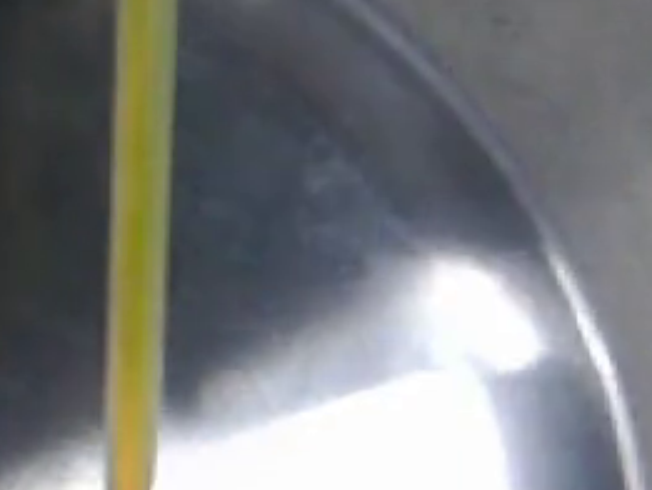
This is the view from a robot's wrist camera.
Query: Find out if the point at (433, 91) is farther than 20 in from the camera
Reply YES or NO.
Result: NO.
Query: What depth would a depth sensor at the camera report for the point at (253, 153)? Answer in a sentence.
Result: It's roughly 7.8 in from the lens.
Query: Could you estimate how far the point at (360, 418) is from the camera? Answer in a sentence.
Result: I'd estimate 8.2 in.
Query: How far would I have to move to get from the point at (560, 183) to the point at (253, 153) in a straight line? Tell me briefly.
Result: ~2.2 in
